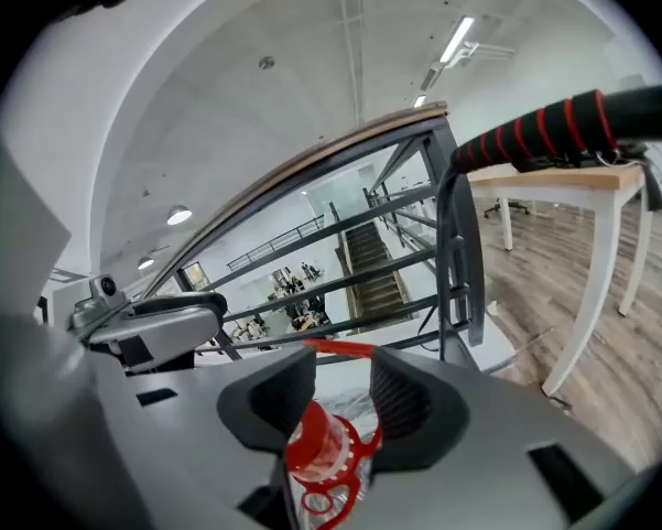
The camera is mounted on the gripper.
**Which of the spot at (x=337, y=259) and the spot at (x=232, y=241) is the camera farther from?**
the spot at (x=232, y=241)

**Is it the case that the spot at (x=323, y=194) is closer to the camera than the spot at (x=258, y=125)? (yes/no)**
no

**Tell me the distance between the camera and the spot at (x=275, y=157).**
5.17 metres

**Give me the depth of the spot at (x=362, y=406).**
0.51 metres

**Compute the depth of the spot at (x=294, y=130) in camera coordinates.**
4.18 metres

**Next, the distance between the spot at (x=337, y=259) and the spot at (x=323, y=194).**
3.95 metres

